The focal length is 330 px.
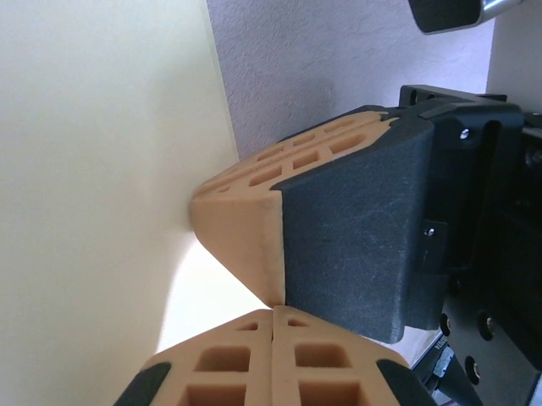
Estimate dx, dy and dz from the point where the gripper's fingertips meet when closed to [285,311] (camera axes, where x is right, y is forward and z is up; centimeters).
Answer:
(0.4, -0.8, 0.6)

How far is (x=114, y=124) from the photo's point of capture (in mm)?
85

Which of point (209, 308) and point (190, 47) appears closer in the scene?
point (190, 47)

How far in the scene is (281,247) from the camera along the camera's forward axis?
0.080m

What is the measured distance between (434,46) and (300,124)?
0.106 m

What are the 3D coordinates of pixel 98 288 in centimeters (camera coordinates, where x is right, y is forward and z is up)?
(-4.9, 9.5, -2.5)

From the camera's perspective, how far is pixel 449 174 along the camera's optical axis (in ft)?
0.255

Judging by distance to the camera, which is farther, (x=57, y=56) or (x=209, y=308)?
(x=209, y=308)

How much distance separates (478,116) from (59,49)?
0.306ft

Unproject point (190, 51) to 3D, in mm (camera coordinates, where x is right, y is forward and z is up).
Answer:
(-22, 92, 42)

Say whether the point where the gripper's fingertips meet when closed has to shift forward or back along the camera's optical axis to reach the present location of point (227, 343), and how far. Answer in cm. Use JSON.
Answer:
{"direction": "back", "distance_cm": 2.2}

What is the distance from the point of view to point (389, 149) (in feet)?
0.229

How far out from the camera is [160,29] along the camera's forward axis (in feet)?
0.278

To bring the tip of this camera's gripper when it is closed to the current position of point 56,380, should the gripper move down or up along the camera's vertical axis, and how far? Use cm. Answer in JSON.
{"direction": "down", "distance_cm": 1.8}

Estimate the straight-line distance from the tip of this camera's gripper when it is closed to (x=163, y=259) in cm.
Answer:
4.0

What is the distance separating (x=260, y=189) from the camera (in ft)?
0.267

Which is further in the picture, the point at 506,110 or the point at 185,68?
the point at 185,68

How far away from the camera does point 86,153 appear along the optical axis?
8.2 cm

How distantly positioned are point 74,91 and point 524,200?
106mm

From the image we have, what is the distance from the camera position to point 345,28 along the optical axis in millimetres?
128

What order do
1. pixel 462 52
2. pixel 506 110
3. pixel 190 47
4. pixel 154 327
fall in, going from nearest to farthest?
1. pixel 506 110
2. pixel 190 47
3. pixel 154 327
4. pixel 462 52

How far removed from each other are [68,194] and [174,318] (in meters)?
0.058

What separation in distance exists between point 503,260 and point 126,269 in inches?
3.94

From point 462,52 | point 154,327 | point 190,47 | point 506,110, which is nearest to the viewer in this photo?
point 506,110

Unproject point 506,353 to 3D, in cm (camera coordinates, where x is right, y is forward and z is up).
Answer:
(5.2, 7.1, -3.3)

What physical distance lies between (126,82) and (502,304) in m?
0.106

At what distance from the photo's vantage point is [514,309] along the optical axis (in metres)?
0.073
